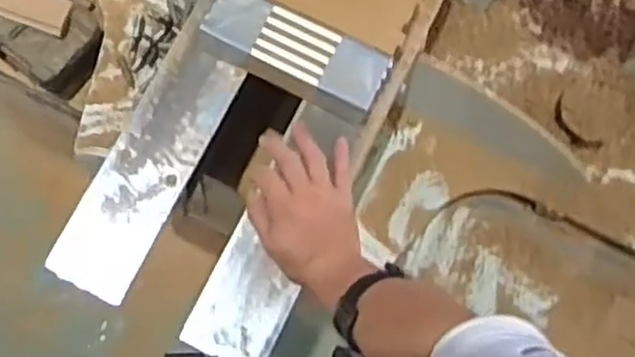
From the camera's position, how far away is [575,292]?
97.7 centimetres

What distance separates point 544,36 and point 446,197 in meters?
0.244

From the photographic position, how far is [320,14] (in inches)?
28.46

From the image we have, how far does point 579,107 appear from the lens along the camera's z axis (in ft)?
3.040

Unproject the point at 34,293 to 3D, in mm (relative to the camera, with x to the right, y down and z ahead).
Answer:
(-526, 216, 1357)

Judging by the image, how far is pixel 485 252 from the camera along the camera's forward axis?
971 mm

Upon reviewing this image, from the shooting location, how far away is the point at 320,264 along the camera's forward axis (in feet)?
2.155

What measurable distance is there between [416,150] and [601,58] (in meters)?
0.266

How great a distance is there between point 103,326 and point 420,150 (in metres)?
0.763

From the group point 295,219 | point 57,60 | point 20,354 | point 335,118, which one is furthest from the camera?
point 20,354

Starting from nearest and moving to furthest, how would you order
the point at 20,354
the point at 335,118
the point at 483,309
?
the point at 335,118 < the point at 483,309 < the point at 20,354

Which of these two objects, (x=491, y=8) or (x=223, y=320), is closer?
(x=223, y=320)

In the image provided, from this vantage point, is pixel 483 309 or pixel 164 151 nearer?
pixel 164 151

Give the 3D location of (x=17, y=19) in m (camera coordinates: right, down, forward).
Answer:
(-0.358, -0.190, 0.855)

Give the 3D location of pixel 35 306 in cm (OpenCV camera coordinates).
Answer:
(-52.3, 23.9, 135.6)

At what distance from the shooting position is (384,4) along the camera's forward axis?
727 millimetres

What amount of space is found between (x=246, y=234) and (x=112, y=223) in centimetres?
12.5

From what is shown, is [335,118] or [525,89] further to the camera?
[525,89]

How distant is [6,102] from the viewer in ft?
4.394

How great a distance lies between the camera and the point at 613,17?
99.6cm

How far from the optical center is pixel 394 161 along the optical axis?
3.020ft

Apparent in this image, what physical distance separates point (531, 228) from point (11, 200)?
36.00 inches

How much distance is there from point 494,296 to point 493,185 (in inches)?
5.25
